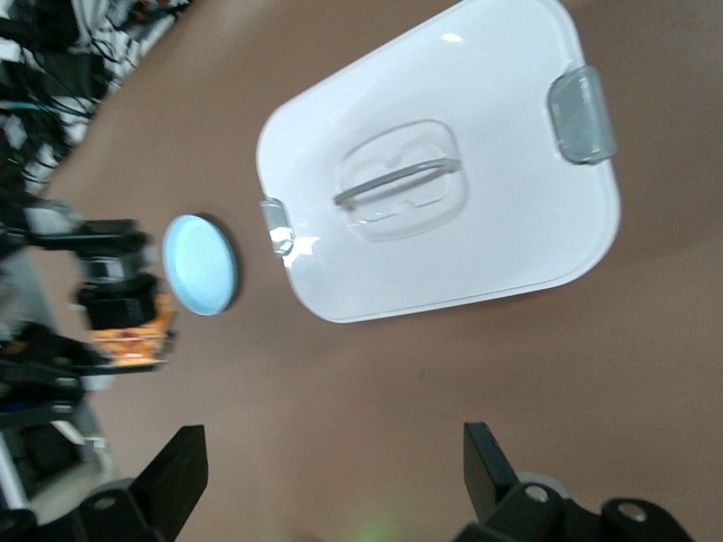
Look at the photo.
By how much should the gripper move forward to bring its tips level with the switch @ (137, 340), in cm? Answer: approximately 17.0 centimeters
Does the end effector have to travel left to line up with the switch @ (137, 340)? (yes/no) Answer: yes
